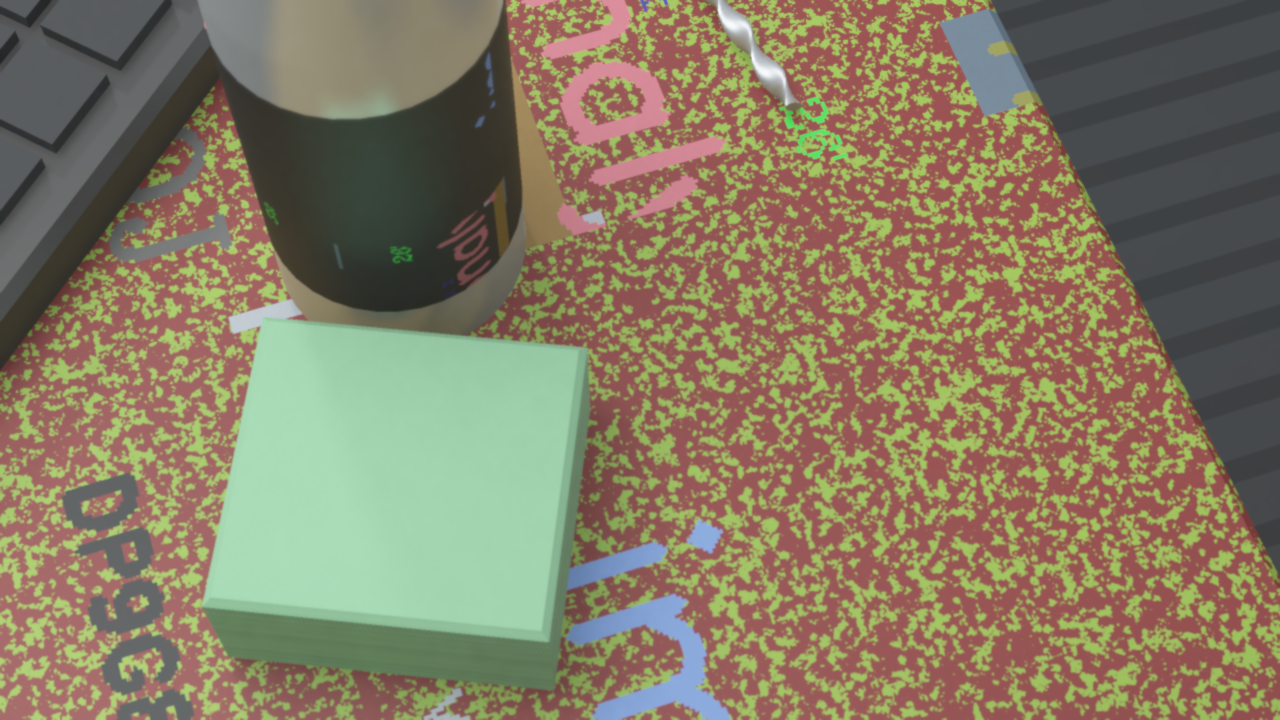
> Does a 100mm opening suffice to grasp the block across its width? (Y/N)
Y
> Can you tell how far the block is from the camera (mm)? Number only.
317
